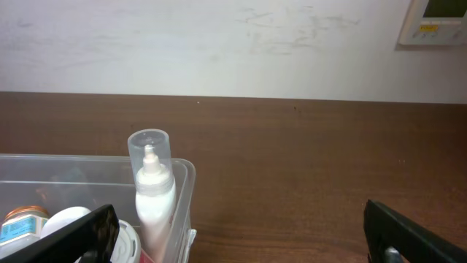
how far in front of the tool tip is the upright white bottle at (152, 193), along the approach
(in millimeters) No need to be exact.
74 millimeters
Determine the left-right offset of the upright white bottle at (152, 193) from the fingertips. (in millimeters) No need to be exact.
62 millimeters to the left
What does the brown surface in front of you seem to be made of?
It seems to be made of dark wood.
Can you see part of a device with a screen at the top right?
Yes, part of a pale device with a screen is visible there.
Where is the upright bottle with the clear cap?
In the grey bin on the left
